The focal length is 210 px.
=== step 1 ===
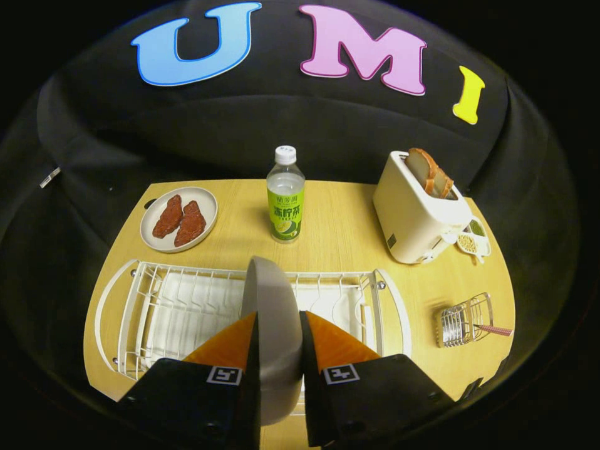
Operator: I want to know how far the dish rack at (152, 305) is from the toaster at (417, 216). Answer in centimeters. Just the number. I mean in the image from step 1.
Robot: 50.5
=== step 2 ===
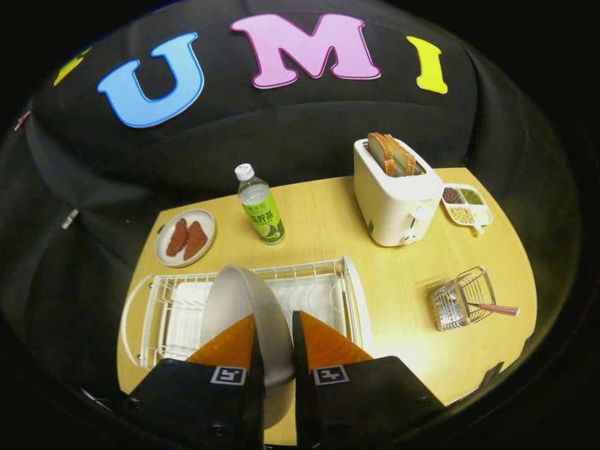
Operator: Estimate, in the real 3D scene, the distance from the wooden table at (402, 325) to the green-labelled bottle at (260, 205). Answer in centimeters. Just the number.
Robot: 36.5
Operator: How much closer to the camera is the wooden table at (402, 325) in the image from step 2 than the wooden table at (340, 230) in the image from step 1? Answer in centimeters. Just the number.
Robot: 14.9
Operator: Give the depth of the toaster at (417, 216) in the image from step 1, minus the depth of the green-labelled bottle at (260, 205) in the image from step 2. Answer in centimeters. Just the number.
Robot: -7.7
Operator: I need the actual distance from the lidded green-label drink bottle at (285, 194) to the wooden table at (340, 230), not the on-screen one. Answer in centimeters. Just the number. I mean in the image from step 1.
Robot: 19.2
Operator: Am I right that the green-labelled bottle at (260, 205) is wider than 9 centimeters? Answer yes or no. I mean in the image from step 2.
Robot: No
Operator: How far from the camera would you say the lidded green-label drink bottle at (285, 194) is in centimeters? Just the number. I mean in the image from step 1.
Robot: 30.6
